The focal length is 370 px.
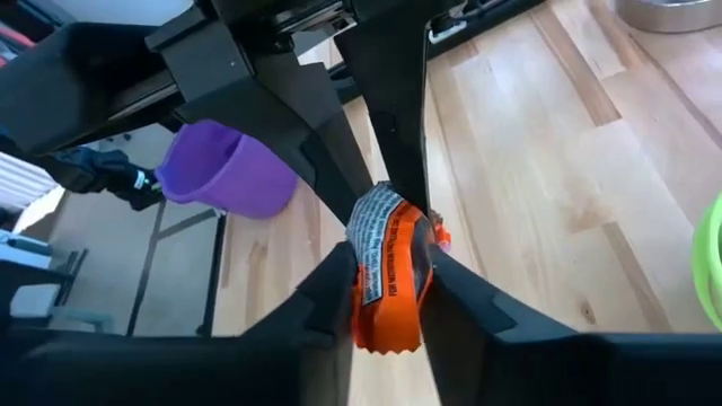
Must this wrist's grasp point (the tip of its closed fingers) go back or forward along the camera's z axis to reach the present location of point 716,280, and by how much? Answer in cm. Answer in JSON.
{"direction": "forward", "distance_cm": 6.5}

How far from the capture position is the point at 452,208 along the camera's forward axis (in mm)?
394

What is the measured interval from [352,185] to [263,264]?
0.421 metres

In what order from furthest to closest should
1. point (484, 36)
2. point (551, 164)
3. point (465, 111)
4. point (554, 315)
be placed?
1. point (484, 36)
2. point (465, 111)
3. point (551, 164)
4. point (554, 315)

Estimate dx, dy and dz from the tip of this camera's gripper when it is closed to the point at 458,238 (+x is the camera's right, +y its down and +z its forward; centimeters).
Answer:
(9.2, 1.9, 26.7)

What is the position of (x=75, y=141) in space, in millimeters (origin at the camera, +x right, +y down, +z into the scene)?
(-85, -18, 109)

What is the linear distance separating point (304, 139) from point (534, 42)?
42.9 cm

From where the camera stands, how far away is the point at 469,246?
0.366 metres

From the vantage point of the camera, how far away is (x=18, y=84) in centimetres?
10.1

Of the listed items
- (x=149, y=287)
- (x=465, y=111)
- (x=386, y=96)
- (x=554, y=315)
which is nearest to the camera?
(x=386, y=96)

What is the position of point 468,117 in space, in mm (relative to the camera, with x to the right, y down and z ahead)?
(131, -99, 436)

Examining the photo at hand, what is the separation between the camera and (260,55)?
0.103m

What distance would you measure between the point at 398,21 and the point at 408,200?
0.165 ft

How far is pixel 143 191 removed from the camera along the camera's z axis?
2.381ft

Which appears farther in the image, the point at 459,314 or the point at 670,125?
the point at 670,125

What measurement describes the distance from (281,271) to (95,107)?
1.319ft

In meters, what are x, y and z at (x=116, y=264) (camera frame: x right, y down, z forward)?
(-1.627, 0.425, 2.454)

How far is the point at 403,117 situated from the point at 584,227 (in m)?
0.290

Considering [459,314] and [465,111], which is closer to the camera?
[459,314]

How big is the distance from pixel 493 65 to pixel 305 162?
0.413 m

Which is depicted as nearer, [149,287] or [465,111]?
[465,111]

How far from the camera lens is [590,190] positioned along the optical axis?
32.9 centimetres

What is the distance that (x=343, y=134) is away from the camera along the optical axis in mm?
130

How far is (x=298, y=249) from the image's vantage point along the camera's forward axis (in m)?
0.487

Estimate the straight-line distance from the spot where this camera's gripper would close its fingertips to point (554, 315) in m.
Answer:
0.257

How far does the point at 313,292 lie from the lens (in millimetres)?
74

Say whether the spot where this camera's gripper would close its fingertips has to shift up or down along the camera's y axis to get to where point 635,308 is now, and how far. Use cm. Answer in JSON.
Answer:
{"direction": "down", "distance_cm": 6.3}
